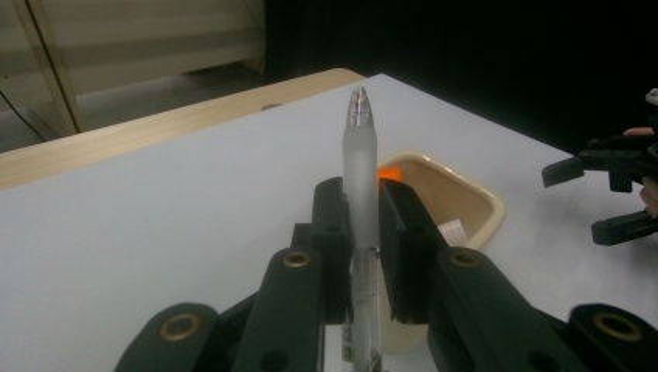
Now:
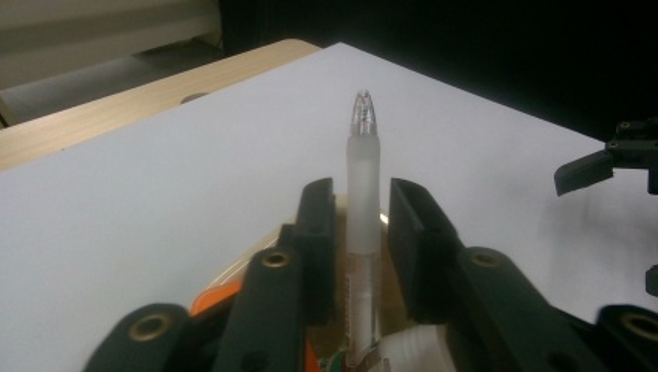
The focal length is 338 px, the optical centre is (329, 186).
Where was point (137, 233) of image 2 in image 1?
[249, 189]
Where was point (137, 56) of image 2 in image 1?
[185, 75]
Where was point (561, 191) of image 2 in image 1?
[547, 184]
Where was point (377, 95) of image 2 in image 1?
[411, 115]
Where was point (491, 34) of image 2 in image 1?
[506, 75]
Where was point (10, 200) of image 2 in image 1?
[164, 162]
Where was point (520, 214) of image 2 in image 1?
[516, 204]
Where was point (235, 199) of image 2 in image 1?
[311, 175]
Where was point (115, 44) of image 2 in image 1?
[173, 63]
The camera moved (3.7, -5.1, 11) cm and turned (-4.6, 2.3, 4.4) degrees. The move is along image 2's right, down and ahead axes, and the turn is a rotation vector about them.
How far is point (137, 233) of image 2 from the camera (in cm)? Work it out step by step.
In image 1: (249, 189)
Lens distortion: small
Corrected for the turn = (249, 189) rotated by (4.6, -2.3, -4.4) degrees = (234, 168)
Shift in x = 234 - 137 = 97 px
Pixels from centre = 234 - 329 = -95 px
Depth = (focal length * move right - pixels from centre * move ahead) / shift = (338 * 3.7 - (-95) * 11) / 97 = (1250.6 - (-1045)) / 97 = 2295.6 / 97 = 23.7 cm
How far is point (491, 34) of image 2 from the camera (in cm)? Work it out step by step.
In image 1: (506, 75)
Lens distortion: small
Corrected for the turn = (506, 75) rotated by (4.6, -2.3, -4.4) degrees = (484, 34)
Shift in x = 484 - 491 = -7 px, too small to triangulate
Depth ~ 67.8 cm
